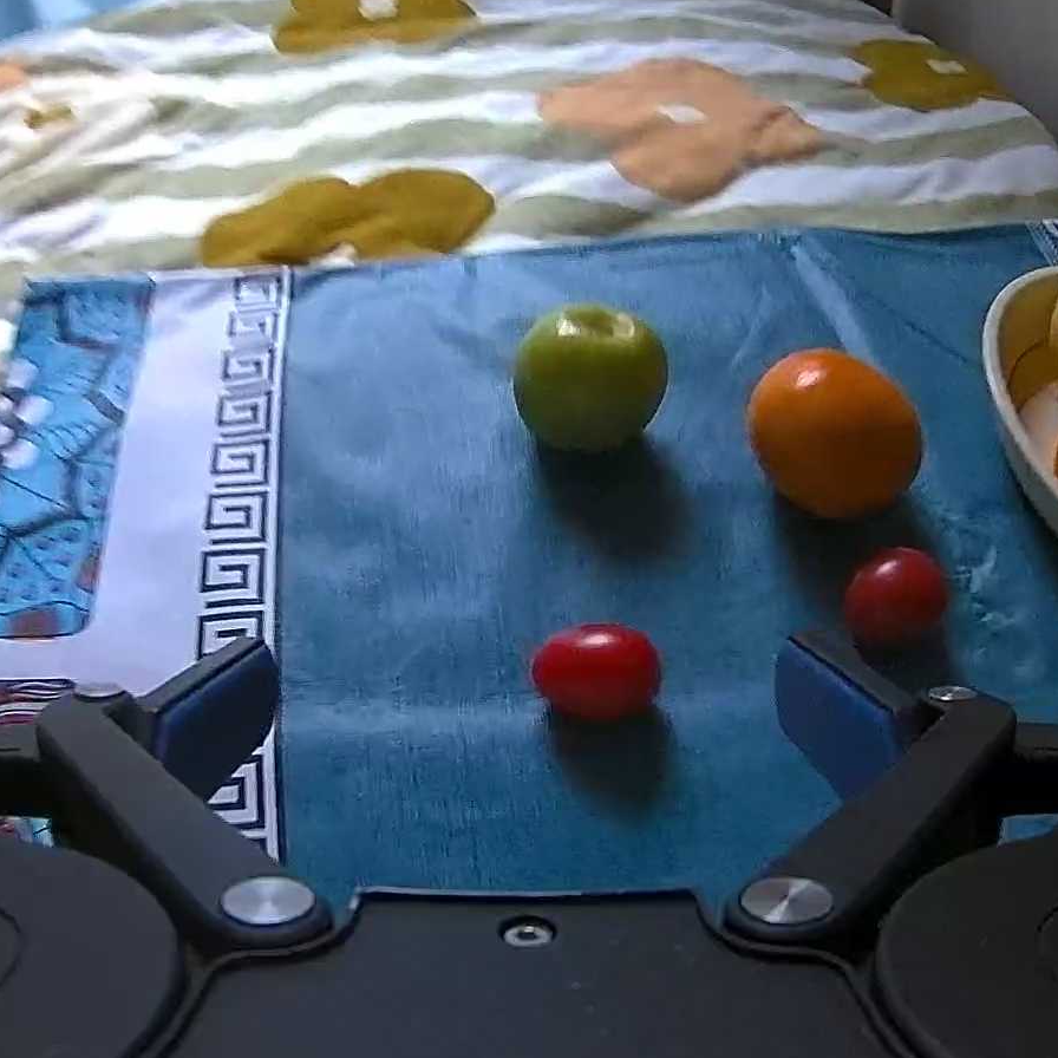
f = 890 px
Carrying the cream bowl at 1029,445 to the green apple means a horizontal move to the left in the frame.
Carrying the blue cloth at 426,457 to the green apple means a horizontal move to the right in the frame.
